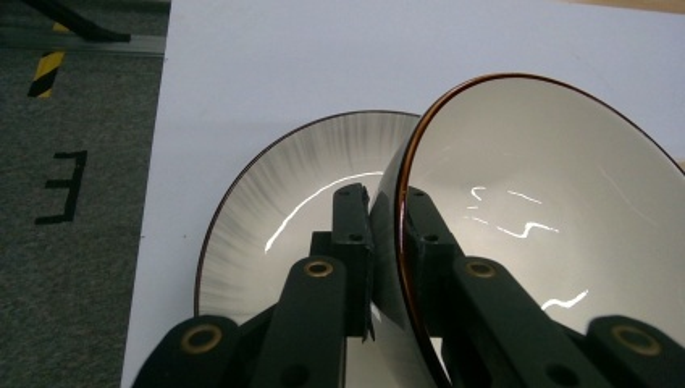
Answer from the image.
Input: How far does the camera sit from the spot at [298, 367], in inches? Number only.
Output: 1.9
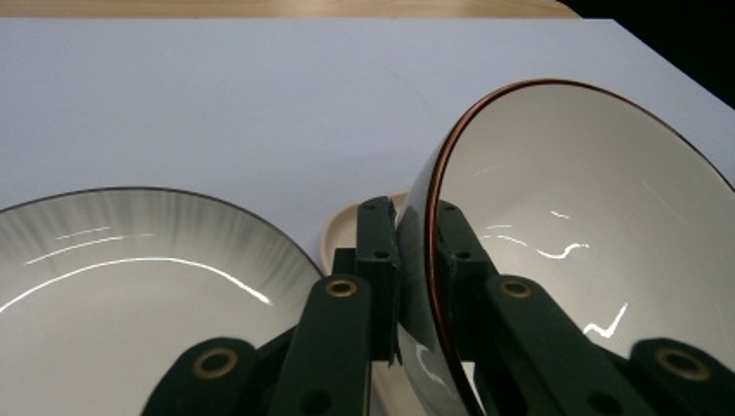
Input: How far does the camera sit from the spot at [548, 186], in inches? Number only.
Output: 5.2
